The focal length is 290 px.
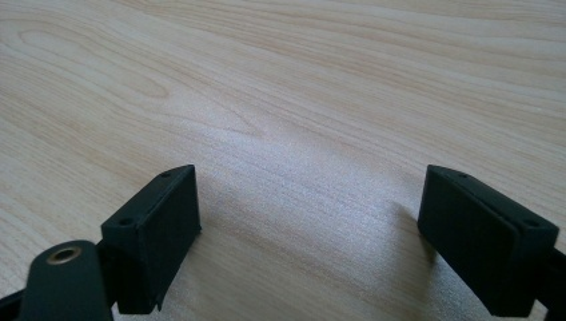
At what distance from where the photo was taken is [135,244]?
6.0 cm

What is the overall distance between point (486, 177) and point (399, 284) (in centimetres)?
5.8

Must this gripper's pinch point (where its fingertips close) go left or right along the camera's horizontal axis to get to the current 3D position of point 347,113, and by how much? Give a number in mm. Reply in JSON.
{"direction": "right", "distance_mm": 21}

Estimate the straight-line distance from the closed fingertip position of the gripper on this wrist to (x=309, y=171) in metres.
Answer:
0.005

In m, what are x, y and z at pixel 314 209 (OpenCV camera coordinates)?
(0.012, 0.018, 0.108)

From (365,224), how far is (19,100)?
0.164 metres

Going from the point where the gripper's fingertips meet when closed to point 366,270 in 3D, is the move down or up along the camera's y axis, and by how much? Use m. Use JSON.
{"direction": "down", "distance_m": 0.028}

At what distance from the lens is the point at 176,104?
0.132 meters

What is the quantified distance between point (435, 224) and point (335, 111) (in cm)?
6.5

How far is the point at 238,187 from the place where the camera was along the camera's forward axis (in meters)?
0.112

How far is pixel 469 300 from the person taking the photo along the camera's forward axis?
0.301 feet

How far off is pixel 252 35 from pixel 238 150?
7.3cm

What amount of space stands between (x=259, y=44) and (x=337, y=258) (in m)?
0.113

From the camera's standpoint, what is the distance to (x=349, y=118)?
12.8 cm

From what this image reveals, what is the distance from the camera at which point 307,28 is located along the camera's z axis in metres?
0.159

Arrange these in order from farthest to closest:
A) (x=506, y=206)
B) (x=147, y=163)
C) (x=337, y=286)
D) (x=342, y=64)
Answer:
(x=342, y=64) > (x=147, y=163) > (x=337, y=286) > (x=506, y=206)

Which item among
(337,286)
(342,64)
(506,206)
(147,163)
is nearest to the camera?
(506,206)

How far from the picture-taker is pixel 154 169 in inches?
4.57

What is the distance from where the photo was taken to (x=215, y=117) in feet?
0.423

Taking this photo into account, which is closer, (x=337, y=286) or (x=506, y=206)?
(x=506, y=206)

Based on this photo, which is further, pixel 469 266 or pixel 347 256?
pixel 347 256

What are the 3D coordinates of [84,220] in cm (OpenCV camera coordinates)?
(-7.2, 2.1, 10.6)

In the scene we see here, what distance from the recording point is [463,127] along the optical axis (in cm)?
12.6

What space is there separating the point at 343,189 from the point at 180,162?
66mm

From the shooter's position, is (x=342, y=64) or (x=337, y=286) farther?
(x=342, y=64)

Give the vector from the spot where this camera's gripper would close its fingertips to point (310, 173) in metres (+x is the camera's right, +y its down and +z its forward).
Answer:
(0.002, -0.004, 0.003)

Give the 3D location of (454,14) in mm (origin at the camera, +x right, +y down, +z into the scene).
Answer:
(100, -85, 165)
